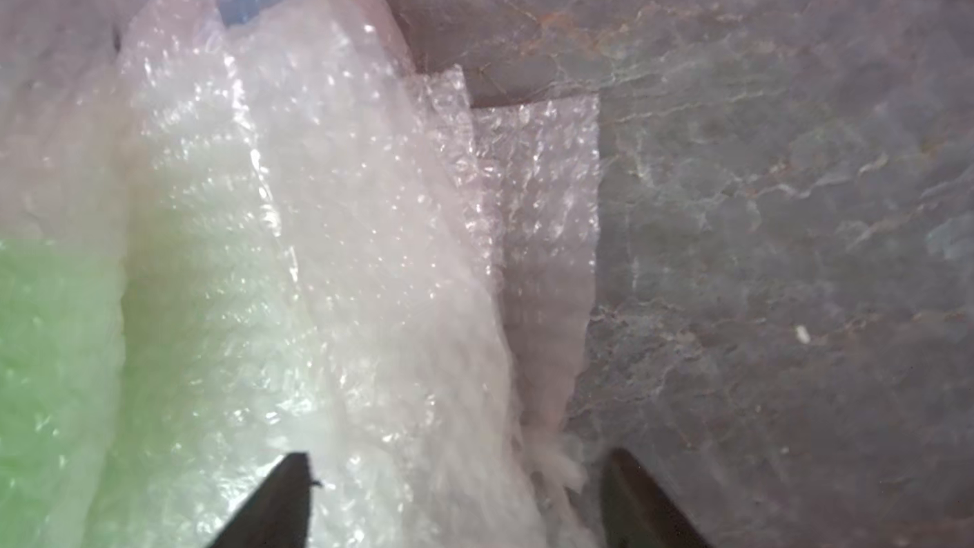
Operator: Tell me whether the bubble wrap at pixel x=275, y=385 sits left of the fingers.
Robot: yep
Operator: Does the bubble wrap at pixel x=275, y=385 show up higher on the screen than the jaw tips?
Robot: Yep.
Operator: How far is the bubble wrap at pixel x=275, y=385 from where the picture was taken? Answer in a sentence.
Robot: Measured from the camera, the bubble wrap at pixel x=275, y=385 is 133 millimeters away.
